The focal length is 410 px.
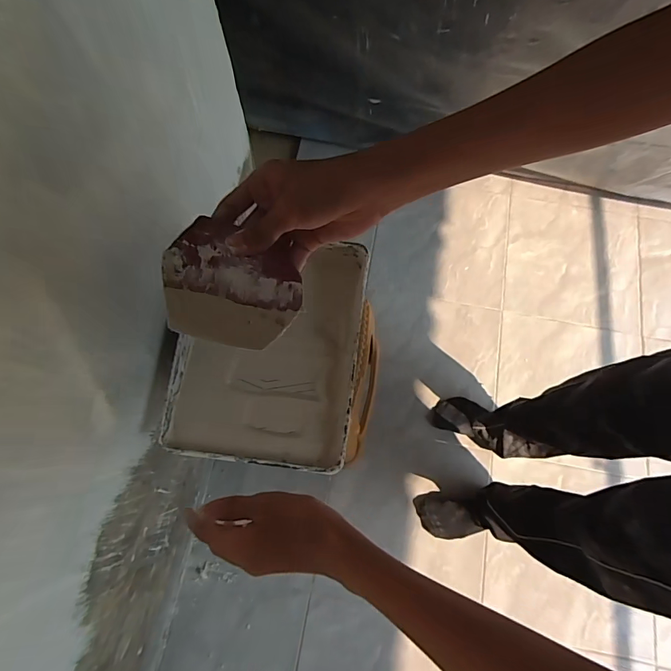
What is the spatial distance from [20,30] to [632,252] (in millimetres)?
1432

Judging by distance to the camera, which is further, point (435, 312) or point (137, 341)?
point (435, 312)

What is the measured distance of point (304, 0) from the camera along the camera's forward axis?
801 millimetres

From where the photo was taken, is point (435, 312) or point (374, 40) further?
point (435, 312)

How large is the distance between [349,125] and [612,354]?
1005 mm

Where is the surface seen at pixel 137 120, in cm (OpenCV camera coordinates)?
(-22.6, -24.5, 47.1)

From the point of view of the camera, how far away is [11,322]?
1.183ft

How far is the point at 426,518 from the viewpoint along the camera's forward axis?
997 millimetres

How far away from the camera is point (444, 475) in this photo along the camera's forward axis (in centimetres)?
104.2

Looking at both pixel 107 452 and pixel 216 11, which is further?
pixel 216 11

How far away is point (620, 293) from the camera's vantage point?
3.881ft

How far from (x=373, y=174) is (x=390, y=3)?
734 millimetres

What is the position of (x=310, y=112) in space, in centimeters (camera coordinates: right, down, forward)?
(-7.2, -64.5, 119.3)

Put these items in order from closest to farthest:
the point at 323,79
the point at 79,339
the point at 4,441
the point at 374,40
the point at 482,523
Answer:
the point at 4,441 < the point at 79,339 < the point at 374,40 < the point at 482,523 < the point at 323,79

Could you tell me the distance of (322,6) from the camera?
0.813 m

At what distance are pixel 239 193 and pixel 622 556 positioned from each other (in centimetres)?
66.6

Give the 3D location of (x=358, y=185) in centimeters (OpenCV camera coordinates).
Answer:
(1.6, -10.5, 28.8)

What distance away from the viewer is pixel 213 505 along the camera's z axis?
0.342 m

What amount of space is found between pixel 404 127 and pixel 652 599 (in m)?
1.128

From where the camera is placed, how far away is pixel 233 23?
91.8 cm

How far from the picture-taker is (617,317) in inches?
45.43

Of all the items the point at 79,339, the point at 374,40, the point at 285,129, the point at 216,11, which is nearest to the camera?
the point at 79,339

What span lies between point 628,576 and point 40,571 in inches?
29.12
